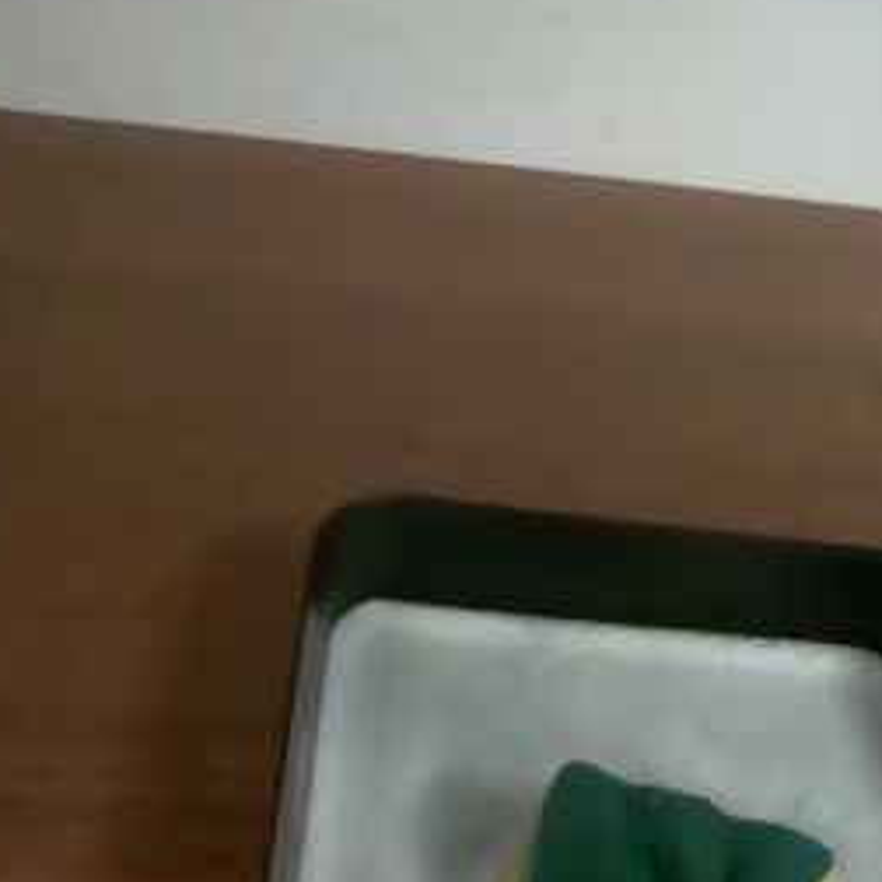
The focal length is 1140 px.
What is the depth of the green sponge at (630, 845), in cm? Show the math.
True size ≈ 6.3 cm
Edge pixels: (526, 845), (820, 845)
Size in the image = 820 - 526 = 294 px
Depth = focal length * true size / size in the image = 1140 * 6.3 / 294 = 24.4 cm
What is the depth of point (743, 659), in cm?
33.0
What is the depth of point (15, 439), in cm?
37.7
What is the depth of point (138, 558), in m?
0.340
